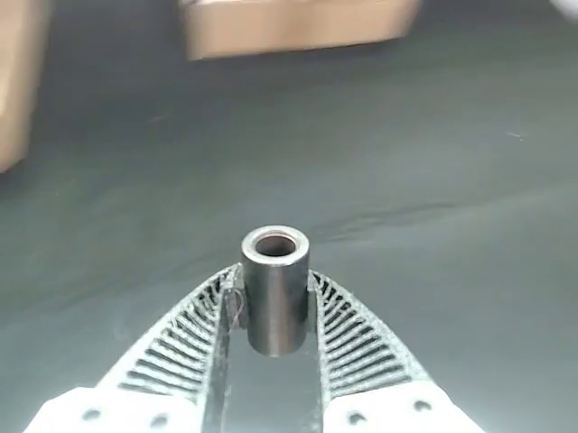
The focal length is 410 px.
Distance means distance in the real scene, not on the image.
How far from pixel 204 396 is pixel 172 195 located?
0.738ft

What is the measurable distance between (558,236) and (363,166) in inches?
6.14

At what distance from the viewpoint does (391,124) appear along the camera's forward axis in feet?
1.142

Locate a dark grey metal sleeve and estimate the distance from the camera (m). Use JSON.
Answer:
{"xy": [275, 289], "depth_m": 0.118}

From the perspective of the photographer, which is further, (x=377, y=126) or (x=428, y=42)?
(x=428, y=42)

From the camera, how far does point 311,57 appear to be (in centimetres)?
37.8

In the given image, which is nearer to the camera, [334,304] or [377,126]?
[334,304]

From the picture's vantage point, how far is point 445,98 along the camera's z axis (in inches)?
14.65

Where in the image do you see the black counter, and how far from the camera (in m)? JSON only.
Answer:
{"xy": [452, 135], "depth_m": 0.350}

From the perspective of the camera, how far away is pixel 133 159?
299 mm

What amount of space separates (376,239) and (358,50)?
0.204 meters

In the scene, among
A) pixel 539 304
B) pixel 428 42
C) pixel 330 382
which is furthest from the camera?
pixel 428 42

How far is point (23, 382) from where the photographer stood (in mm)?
219

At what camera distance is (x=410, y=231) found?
296 millimetres

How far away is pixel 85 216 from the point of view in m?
0.272

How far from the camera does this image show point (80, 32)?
14.12 inches

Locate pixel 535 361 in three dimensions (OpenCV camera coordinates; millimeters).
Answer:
(149, 91, 258)

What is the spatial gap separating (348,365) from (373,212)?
219 millimetres

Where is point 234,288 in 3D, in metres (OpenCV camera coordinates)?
(-0.019, 0.021, 0.121)
